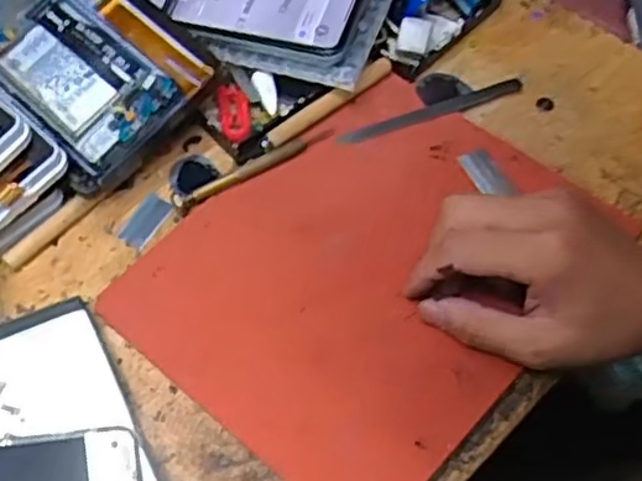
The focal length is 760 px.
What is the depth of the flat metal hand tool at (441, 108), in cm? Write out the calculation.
Edges: (339, 143), (522, 82)
True size across the view ~ 12.3 cm
Apparent size = sqrt((522 - 339)**2 + (143 - 82)**2) = 193 px
Depth = focal length * true size / apparent size = 760 * 12.3 / 193 = 48.4 cm
